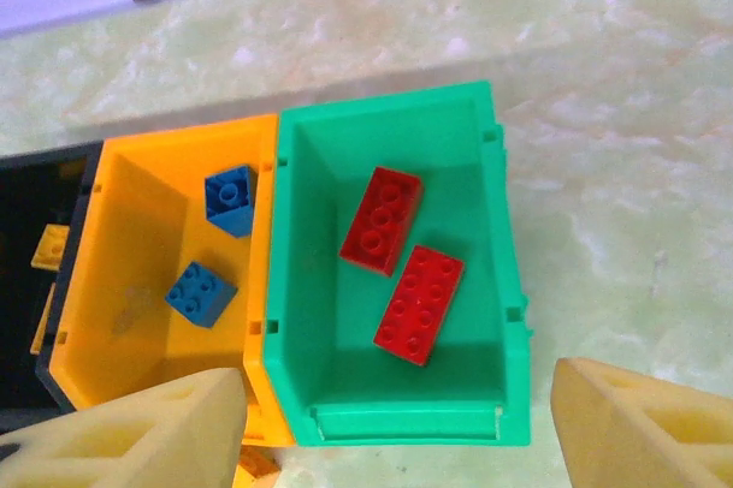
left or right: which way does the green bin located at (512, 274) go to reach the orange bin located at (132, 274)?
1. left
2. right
1.
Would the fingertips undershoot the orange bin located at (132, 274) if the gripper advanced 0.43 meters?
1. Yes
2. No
2.
